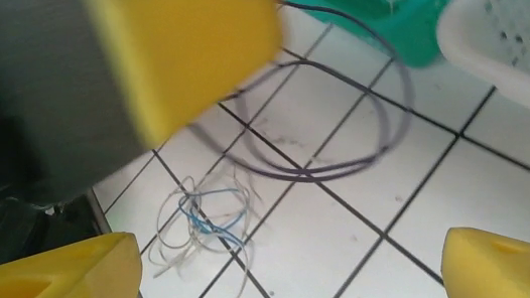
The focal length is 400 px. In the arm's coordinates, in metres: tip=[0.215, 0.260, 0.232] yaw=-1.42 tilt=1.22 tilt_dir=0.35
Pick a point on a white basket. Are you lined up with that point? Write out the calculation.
White basket: at (522, 27)
Spot straight below the gripper: below the image
Error right in the image ~ 0.108 m
Error up in the image ~ 0.195 m
Image right, in the arm's axes = (cos(yaw), sin(yaw)) = (cos(-1.42), sin(-1.42)) = (0.150, -0.989)
Image up, in the arm's axes = (-sin(yaw), cos(yaw)) = (0.989, 0.150)
Move = error right * image right + error up * image up = 0.108 * (0.150, -0.989) + 0.195 * (0.989, 0.150) = (0.209, -0.078) m
Target = tip + move = (0.215, 0.260) + (0.209, -0.078) = (0.424, 0.182) m
Distance to move = sqrt(0.209**2 + (-0.078)**2) = 0.223 m
Lined up (within 0.02 m)? 0.223 >= 0.02, so no
